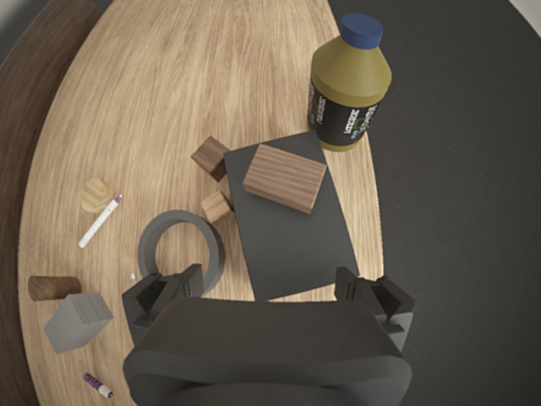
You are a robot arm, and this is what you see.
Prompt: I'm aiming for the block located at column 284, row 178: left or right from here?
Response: Right.

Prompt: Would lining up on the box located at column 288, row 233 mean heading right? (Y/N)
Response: Y.

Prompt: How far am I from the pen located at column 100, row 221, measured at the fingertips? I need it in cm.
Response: 24.8 centimetres.

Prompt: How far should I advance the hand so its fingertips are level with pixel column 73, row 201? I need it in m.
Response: 0.133 metres.

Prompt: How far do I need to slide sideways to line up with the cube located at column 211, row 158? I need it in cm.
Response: 5.9 centimetres to the left.

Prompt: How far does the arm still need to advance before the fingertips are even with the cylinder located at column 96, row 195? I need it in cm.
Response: 10.6 centimetres.

